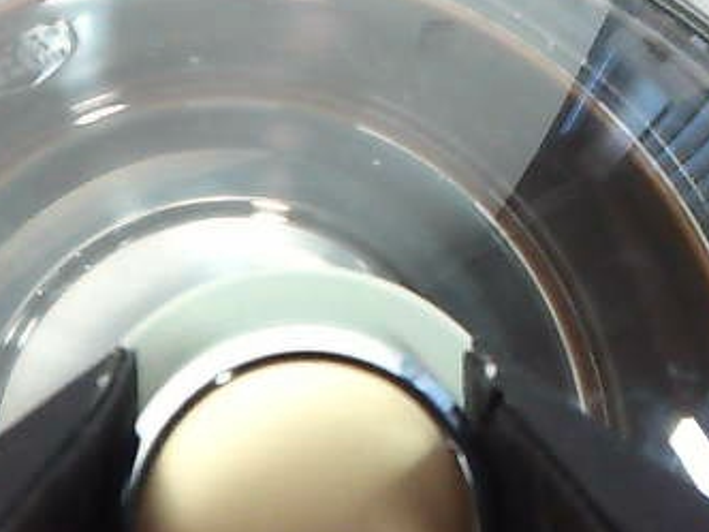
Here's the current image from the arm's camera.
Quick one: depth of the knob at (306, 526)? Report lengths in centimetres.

The knob at (306, 526) sits about 10.7 cm away.

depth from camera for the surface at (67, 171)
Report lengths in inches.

7.3 in or so.

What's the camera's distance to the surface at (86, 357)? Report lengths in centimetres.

Looks like 19.6 cm.

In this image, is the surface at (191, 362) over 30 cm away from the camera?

No.

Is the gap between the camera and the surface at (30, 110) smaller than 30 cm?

Yes.

